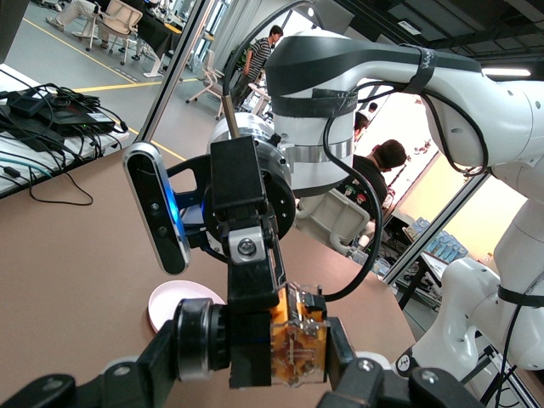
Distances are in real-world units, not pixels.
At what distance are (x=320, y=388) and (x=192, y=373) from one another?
2.322 ft

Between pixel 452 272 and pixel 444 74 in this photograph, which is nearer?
pixel 444 74

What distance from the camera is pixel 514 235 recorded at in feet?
2.050

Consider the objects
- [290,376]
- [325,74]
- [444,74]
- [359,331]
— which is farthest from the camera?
[359,331]

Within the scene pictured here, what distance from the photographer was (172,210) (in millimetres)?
229

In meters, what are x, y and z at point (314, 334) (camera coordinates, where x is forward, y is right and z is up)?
(0.138, 0.017, -0.053)

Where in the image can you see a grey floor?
(77, 59)

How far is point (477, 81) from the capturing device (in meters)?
0.404

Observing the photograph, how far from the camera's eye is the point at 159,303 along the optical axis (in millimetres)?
684

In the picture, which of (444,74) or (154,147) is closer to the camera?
(154,147)

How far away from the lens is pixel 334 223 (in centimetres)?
206.3

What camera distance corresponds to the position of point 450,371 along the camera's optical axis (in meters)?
0.720

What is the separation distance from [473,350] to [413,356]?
0.130 m

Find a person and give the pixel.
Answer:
(387, 162)

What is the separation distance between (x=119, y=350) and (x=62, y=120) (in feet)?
2.613

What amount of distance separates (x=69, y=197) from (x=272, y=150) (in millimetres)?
728

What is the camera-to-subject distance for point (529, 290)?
2.015 ft

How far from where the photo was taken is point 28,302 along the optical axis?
54.9cm

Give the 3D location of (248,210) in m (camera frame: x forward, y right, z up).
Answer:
(0.164, -0.013, -0.001)
